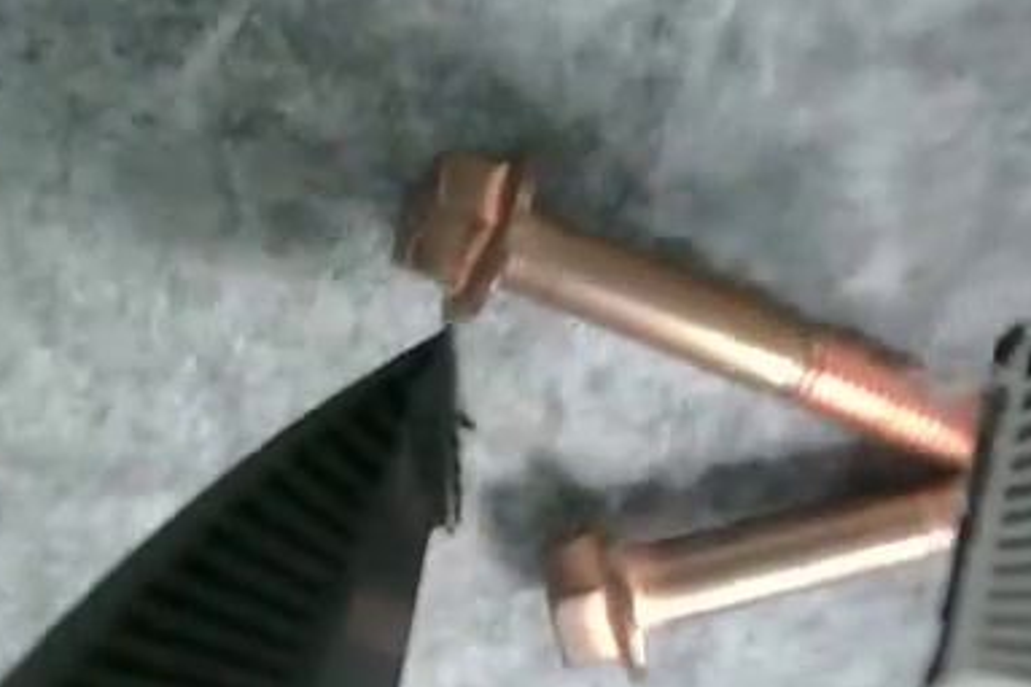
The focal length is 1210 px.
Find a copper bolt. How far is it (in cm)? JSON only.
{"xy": [617, 591], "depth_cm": 14.3}
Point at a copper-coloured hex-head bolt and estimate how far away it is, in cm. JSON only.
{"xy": [475, 233], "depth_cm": 13.1}
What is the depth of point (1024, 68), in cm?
13.8
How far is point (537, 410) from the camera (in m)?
0.146
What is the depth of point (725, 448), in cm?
14.8
